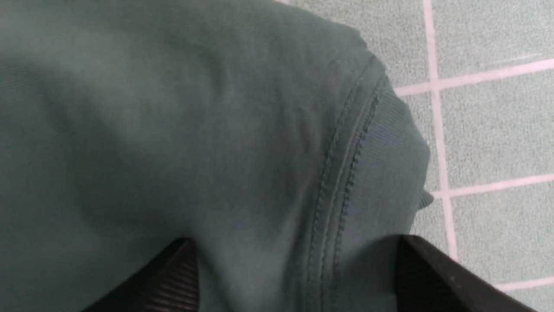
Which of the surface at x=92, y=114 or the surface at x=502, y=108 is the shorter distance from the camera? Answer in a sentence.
The surface at x=92, y=114 is closest.

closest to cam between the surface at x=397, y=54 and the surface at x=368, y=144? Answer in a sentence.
The surface at x=368, y=144 is closest.

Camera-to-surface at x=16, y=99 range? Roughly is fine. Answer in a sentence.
The camera is 11 cm from the surface at x=16, y=99.

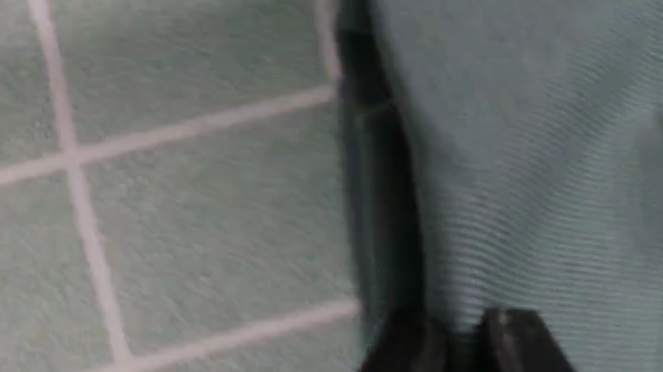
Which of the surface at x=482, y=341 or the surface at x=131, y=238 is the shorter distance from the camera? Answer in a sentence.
The surface at x=482, y=341 is closest.

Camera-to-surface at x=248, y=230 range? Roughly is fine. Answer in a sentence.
The camera is 19 cm from the surface at x=248, y=230.

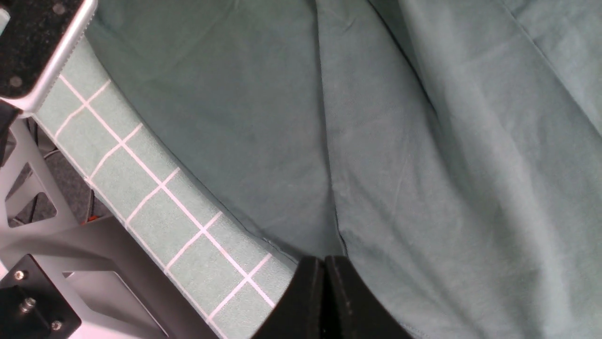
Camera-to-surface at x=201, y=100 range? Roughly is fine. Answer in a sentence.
The camera is 32 cm from the surface at x=201, y=100.

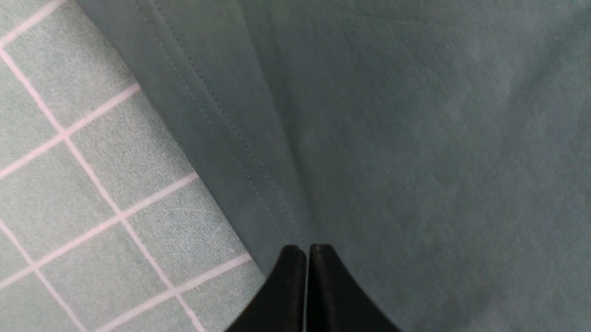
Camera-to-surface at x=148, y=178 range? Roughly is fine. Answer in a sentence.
The camera is 17 cm from the surface at x=148, y=178.

